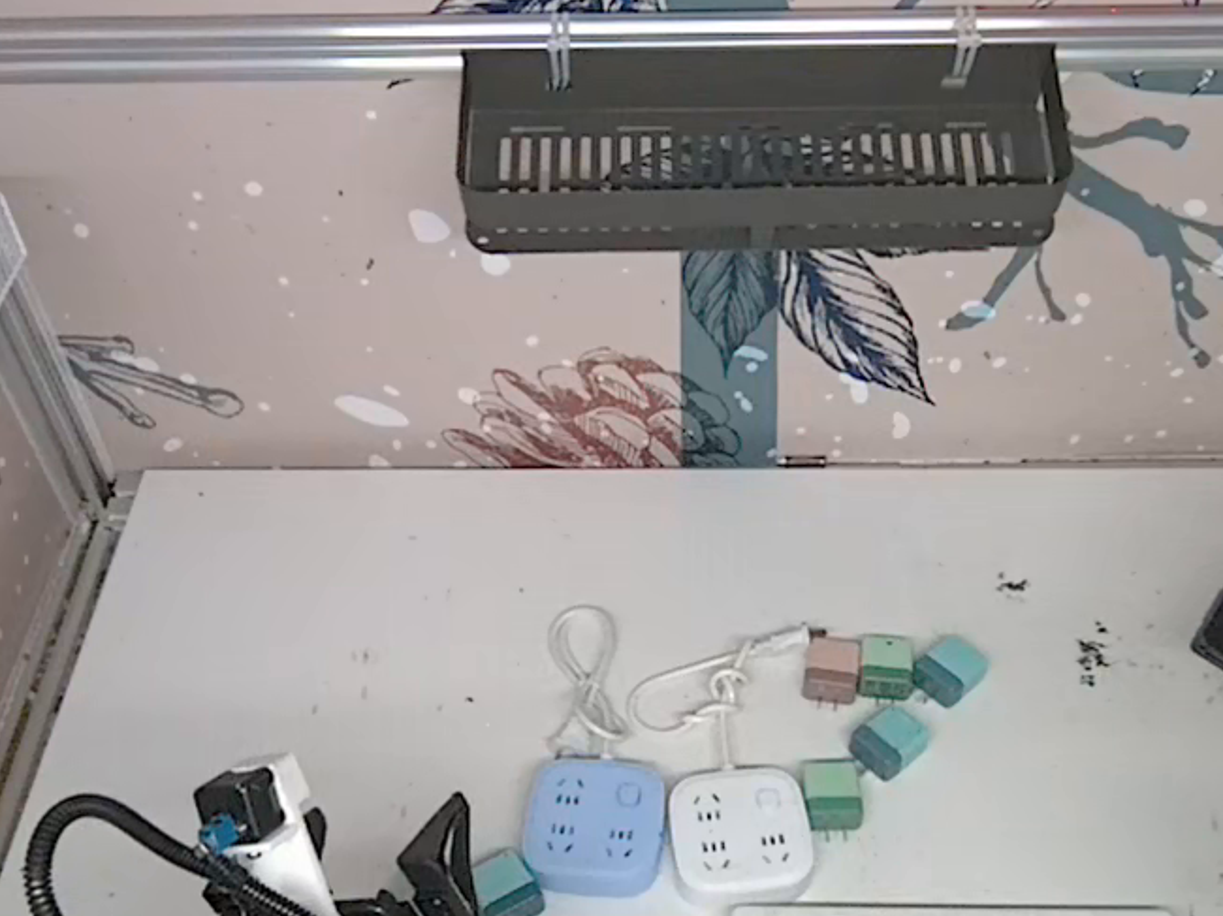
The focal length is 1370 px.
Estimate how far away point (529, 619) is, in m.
1.135
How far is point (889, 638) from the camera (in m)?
1.097
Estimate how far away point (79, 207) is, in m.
1.076
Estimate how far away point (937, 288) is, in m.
1.144
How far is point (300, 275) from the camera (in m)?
1.128
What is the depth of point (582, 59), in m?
0.936
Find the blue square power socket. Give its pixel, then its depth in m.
(595, 826), 0.970 m
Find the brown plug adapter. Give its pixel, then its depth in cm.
(832, 664), 107.3 cm
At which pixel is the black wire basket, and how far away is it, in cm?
(555, 151), 95.4 cm
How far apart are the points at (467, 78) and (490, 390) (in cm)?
34.4
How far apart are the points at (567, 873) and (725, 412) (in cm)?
47.2
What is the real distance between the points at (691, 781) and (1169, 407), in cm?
57.1
